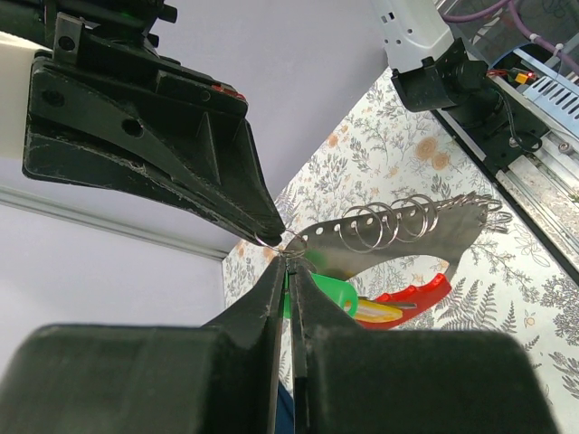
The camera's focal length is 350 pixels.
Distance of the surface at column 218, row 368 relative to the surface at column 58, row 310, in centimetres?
86.4
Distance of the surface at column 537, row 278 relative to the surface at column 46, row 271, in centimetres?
90.0
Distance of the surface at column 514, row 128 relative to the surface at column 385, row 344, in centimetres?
50.8
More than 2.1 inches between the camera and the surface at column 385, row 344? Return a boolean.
false
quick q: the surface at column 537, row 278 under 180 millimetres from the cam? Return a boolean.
false
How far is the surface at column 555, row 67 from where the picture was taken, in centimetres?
44.0
